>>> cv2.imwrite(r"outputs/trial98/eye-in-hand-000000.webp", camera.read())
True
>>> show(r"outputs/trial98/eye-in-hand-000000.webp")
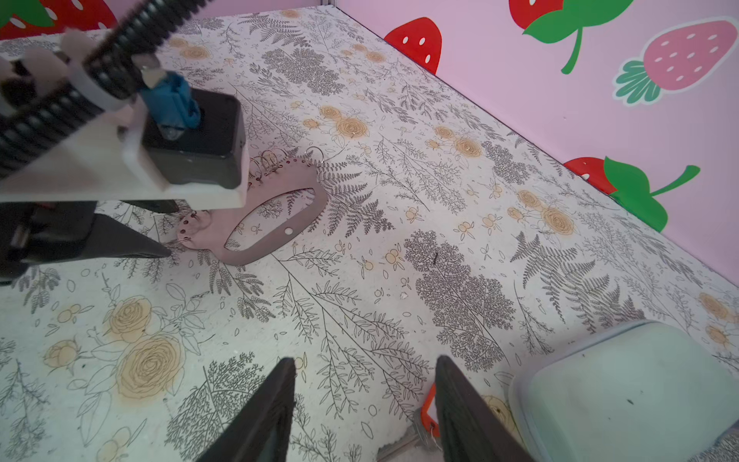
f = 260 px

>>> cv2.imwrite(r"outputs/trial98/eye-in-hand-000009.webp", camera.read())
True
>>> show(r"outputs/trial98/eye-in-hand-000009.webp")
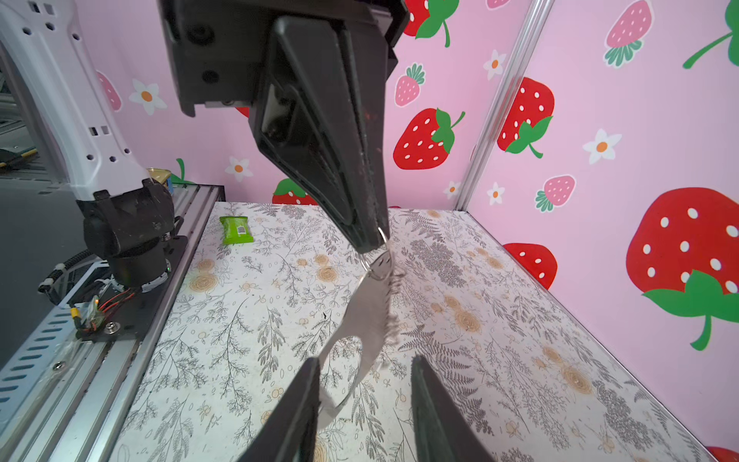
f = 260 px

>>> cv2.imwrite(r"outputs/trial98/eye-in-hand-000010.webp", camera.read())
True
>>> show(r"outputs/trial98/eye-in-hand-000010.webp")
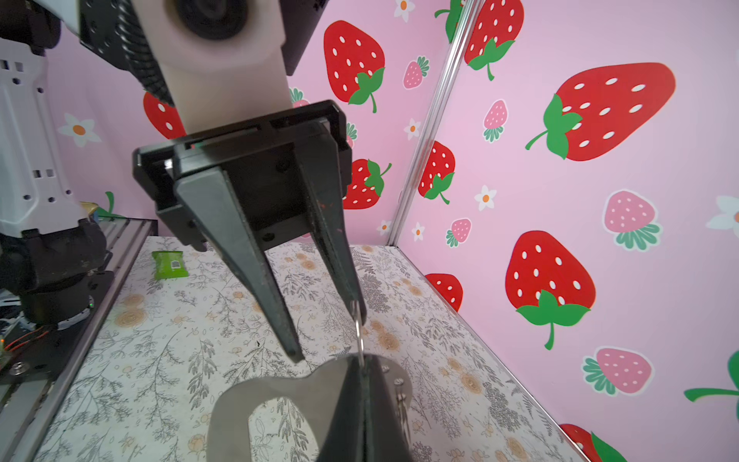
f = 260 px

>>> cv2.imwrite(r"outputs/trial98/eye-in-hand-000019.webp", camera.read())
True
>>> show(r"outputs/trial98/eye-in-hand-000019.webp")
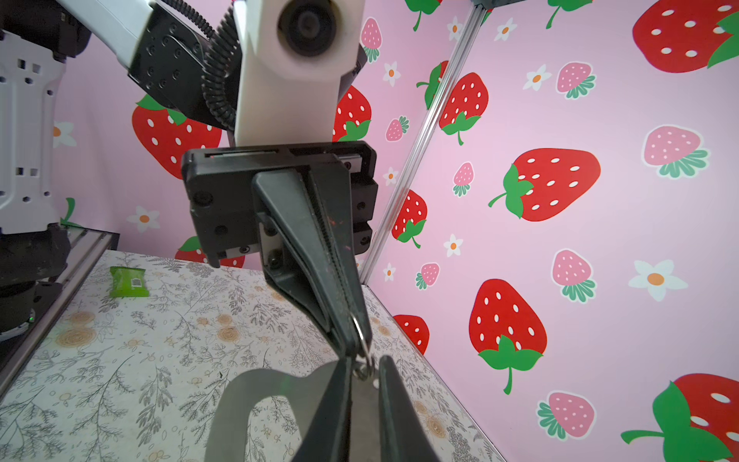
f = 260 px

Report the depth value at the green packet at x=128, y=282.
Roughly 48cm from the viewpoint.

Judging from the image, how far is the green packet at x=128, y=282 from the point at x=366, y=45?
About 77cm.

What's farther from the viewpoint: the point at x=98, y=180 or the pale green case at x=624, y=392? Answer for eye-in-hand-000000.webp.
I'd go with the pale green case at x=624, y=392.

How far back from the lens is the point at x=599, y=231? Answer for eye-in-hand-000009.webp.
That's 51cm.

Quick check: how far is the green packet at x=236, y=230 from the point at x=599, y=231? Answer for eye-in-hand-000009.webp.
About 73cm, straight-line.

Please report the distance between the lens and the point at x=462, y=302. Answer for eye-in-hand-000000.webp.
It's about 24cm away.

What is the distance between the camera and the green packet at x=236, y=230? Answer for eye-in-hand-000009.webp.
53cm.

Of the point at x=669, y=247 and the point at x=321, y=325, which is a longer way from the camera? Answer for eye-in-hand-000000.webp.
The point at x=669, y=247 sits farther back.

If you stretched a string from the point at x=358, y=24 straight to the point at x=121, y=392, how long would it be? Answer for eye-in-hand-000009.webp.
Roughly 41cm in a straight line.

